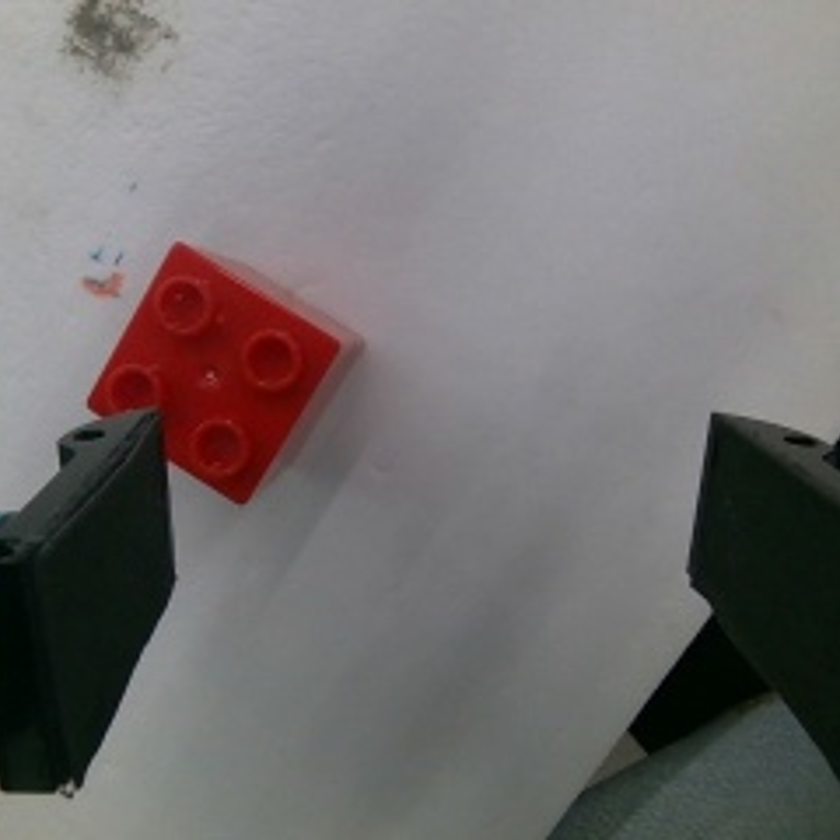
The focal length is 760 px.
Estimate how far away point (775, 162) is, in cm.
14.0
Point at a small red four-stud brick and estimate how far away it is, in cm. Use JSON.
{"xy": [218, 372], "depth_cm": 11.9}
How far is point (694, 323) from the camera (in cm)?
14.4
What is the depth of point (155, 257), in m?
0.156
